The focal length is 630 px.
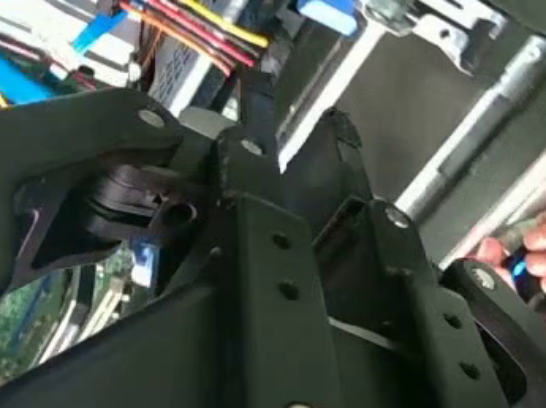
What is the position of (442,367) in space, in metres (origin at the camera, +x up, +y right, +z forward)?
(-0.021, 0.022, 0.083)

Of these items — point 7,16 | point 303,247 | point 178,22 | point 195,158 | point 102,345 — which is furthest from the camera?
point 7,16

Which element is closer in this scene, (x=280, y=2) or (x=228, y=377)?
(x=228, y=377)

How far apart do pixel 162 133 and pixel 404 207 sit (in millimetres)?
123

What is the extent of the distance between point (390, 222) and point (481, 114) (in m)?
0.088

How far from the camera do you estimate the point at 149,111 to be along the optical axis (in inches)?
4.36

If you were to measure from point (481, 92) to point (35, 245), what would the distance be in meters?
0.147

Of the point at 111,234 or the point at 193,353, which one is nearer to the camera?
the point at 193,353

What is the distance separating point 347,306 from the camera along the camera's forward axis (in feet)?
0.371

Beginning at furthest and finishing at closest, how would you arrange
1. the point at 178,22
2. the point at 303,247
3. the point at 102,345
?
the point at 178,22 → the point at 303,247 → the point at 102,345

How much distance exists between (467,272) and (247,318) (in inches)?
2.39

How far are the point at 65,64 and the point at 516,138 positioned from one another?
7.26 inches

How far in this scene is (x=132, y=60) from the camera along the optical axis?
26.2cm

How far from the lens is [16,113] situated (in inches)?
3.57

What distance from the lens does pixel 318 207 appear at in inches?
5.33

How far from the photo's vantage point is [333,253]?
127mm

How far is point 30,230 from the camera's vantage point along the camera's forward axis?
88mm

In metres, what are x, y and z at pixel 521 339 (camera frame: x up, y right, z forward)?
(-0.022, 0.041, 0.108)

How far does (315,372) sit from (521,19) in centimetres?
13.4

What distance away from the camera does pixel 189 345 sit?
76 mm

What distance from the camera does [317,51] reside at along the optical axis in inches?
7.39

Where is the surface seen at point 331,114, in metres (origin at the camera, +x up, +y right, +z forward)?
(0.022, 0.014, 0.154)

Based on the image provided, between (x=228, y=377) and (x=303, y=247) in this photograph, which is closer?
(x=228, y=377)
